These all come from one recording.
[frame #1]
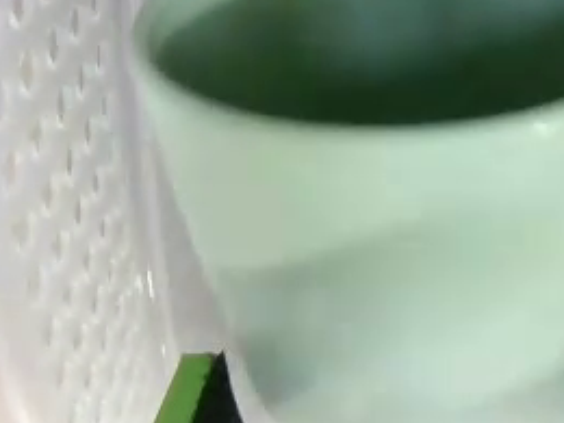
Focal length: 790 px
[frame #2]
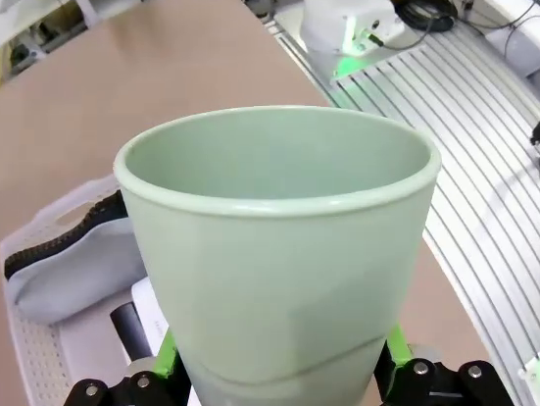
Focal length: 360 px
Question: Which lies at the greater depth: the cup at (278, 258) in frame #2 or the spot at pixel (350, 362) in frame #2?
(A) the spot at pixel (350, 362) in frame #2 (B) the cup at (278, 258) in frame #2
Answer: A

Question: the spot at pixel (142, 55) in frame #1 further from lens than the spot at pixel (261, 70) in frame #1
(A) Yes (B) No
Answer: B

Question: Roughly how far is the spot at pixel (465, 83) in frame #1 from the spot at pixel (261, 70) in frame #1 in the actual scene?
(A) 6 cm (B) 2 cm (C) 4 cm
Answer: C

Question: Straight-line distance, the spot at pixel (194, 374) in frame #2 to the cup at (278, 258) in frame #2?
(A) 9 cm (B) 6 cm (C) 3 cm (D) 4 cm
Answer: B

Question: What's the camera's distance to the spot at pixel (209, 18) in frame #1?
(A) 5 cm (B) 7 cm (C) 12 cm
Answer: C

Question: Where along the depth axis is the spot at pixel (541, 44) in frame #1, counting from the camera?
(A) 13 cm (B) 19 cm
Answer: A

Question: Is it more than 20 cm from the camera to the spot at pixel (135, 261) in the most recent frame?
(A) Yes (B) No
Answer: A

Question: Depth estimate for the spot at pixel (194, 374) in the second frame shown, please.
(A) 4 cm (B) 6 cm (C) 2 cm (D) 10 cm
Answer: D

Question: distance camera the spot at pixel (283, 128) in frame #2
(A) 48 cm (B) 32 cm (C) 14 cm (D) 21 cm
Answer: C

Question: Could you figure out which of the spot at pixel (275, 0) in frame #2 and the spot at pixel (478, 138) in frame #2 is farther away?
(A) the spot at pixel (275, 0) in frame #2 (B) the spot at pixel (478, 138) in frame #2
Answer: A

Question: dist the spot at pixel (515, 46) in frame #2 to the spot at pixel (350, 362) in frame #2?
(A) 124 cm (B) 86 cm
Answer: B

